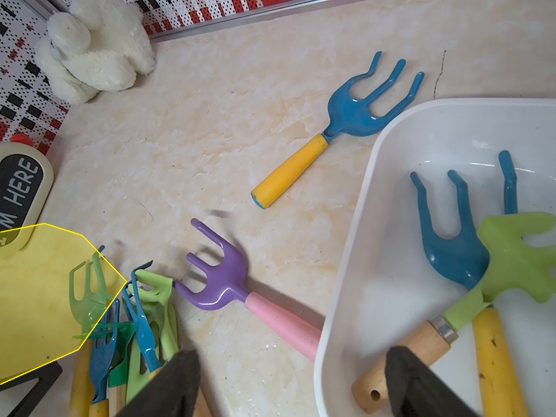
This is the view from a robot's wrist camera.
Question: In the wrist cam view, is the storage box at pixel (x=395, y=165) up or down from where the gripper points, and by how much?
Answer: To bring the jaws onto the storage box at pixel (x=395, y=165) vertically in the wrist view, the gripper should travel 2.8 centimetres up.

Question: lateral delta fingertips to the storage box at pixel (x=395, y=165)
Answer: The side-to-side move that centers the gripper on the storage box at pixel (x=395, y=165) is 9.7 centimetres to the right.

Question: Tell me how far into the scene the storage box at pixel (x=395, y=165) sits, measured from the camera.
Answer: Looking through the camera, the storage box at pixel (x=395, y=165) is about 23.5 centimetres away.

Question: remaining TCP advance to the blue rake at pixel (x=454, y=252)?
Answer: Along the tool axis, the blue rake at pixel (x=454, y=252) sits beyond the tool tip by 11.2 centimetres.

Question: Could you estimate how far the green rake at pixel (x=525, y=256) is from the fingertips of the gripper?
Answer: The straight-line distance between the gripper tips and the green rake at pixel (x=525, y=256) is 18.2 centimetres.

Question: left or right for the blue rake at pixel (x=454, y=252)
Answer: The blue rake at pixel (x=454, y=252) is positioned to the gripper's right.

